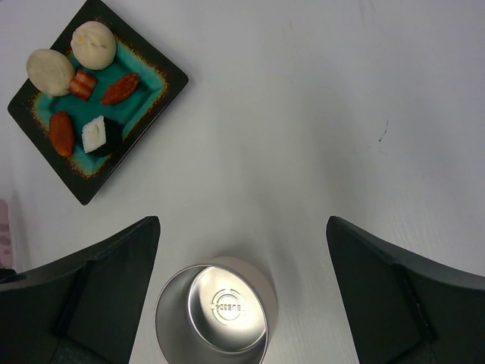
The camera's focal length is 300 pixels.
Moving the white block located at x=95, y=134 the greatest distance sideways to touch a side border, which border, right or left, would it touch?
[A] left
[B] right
[B] right
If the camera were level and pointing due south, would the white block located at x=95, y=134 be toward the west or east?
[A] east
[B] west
[A] east
